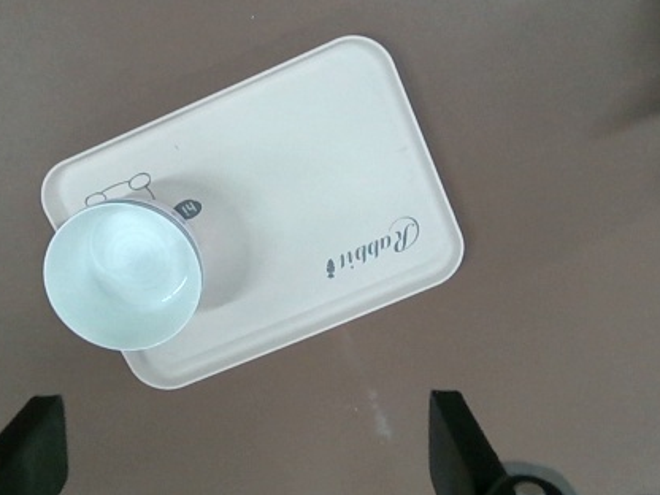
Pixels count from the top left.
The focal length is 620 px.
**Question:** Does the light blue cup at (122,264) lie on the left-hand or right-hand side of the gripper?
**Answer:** Left

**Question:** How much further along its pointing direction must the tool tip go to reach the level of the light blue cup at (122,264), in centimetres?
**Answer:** 33.8 cm

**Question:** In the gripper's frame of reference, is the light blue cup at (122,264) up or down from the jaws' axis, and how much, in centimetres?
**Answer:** Down by 4.3 cm

